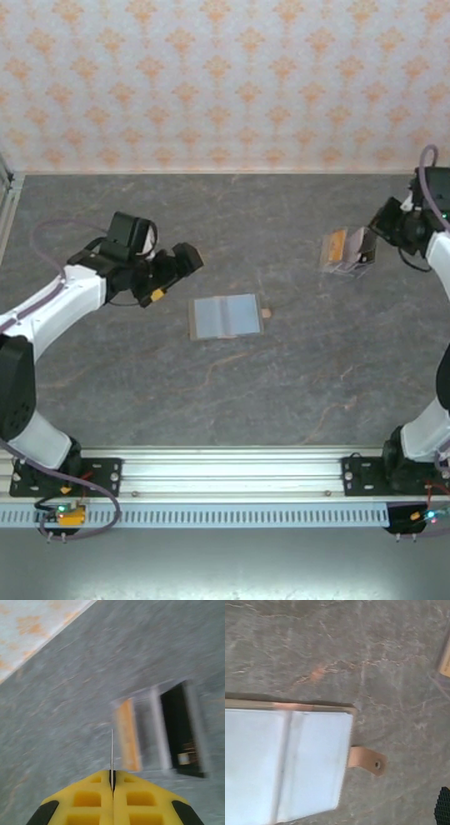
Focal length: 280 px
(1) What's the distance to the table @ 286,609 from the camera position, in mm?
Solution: 208
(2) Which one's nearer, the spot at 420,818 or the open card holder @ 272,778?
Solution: open card holder @ 272,778
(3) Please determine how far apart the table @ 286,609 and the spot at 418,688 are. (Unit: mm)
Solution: 221
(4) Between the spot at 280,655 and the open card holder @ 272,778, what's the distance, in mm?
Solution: 96
